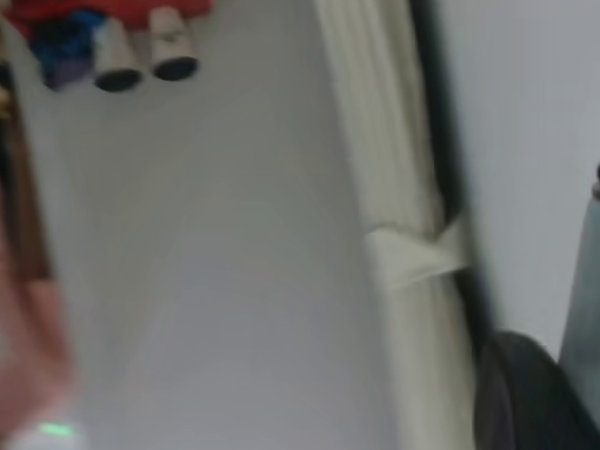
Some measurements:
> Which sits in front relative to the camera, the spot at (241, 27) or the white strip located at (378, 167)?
The white strip located at (378, 167).
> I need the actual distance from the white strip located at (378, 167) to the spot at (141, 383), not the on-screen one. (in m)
0.68 meters.
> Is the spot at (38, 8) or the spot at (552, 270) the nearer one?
The spot at (552, 270).
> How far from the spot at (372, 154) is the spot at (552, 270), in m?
0.41 meters.
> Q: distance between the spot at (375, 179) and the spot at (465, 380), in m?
0.39 meters.
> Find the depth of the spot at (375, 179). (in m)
1.27 meters.
